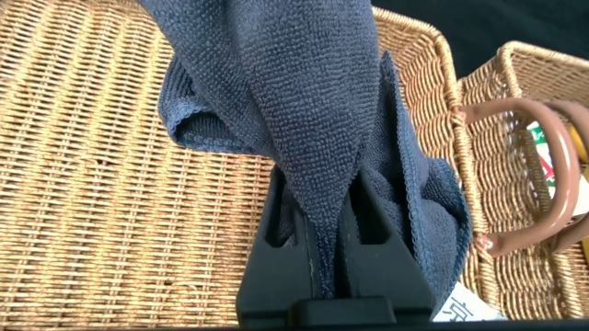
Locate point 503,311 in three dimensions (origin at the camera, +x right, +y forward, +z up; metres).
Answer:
(0.190, 0.260, -0.130)

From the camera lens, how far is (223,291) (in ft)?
0.701

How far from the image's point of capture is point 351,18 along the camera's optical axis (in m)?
0.077

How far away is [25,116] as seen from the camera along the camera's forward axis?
0.213m

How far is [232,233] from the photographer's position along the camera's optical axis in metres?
0.231

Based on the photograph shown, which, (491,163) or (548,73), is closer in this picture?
(491,163)

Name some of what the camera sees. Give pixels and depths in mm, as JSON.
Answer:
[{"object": "cloth", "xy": [304, 83], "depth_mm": 77}]

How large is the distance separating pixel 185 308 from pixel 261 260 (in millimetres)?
162

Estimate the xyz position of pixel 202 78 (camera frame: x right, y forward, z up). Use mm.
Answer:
(-24, 84, 24)

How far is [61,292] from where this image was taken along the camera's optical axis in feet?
0.608

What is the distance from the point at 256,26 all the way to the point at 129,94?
208 mm

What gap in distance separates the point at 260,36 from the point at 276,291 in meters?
0.061

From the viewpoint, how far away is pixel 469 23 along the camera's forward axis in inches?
15.38

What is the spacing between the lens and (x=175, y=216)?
224 mm

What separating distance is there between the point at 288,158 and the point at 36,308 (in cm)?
20.2

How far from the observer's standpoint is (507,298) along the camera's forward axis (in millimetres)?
260

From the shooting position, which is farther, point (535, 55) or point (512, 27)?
point (512, 27)
